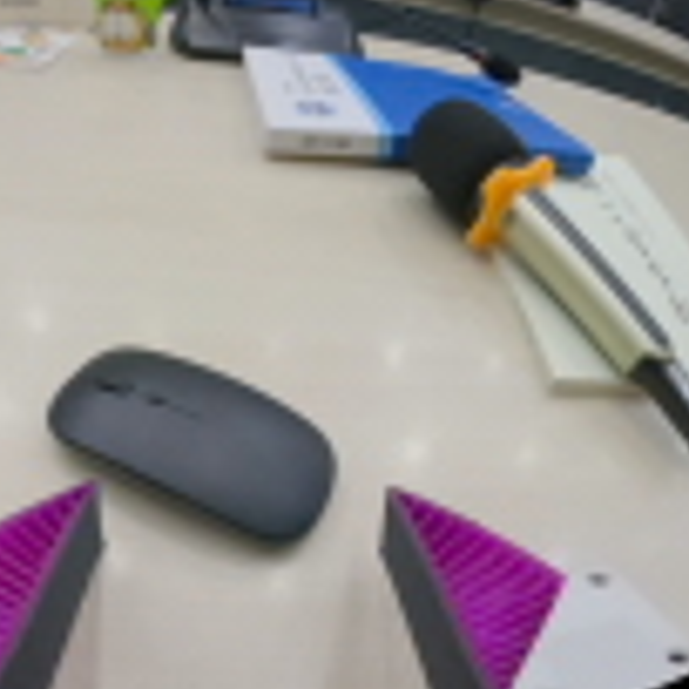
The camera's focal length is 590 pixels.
Are the camera and the point at (570, 64) separated by more than 90 centimetres? -> yes
How far is the point at (401, 341) from where the picture was taken, in cm? -> 30.0 centimetres
Check: the point at (97, 388) nearer than 40 centimetres to camera? -> yes
Measured from the camera, is the point at (651, 70) farther than the point at (97, 151)? -> yes
